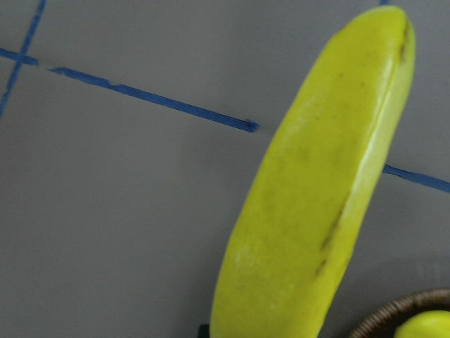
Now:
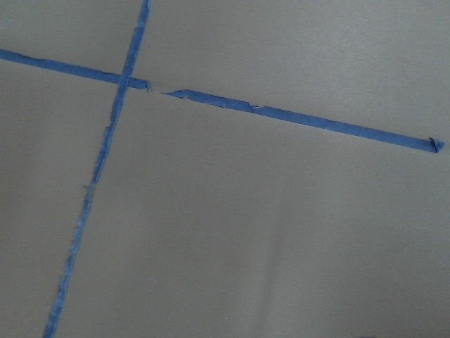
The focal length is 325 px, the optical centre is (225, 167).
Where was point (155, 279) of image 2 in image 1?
[21, 212]
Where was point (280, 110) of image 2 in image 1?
[131, 88]
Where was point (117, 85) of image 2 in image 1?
[15, 61]
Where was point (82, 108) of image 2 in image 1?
out of view
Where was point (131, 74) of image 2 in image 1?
[26, 54]
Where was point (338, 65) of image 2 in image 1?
[184, 53]
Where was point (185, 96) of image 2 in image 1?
[62, 73]
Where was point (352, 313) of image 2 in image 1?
[160, 255]
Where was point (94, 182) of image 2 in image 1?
out of view
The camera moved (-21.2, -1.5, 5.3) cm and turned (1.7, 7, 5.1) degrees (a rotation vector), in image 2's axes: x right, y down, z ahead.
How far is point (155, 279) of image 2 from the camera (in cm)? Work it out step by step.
Match in image 1: (21, 212)
Lens distortion: small
With the camera's turn undone = (21, 212) rotated by (-1.7, -7, -5.1) degrees = (-35, 248)
Parallax in x = -35 - 155 = -190 px
Pixels from centre = -35 - 225 = -260 px
Depth = (focal length × move right - pixels from centre × move ahead) / parallax = (325 × (-21.2) - (-260) × 5.3) / (-190) = (-6890 - (-1378)) / (-190) = -5512 / (-190) = 29.0 cm
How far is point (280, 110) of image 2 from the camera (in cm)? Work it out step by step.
Match in image 1: (131, 88)
Lens distortion: small
With the camera's turn undone = (131, 88) rotated by (-1.7, -7, -5.1) degrees = (80, 106)
Parallax in x = 80 - 280 = -200 px
Pixels from centre = 80 - 225 = -145 px
Depth = (focal length × move right - pixels from centre × move ahead) / parallax = (325 × (-21.2) - (-145) × 5.3) / (-200) = (-6890 - (-768.5)) / (-200) = -6121.5 / (-200) = 30.6 cm
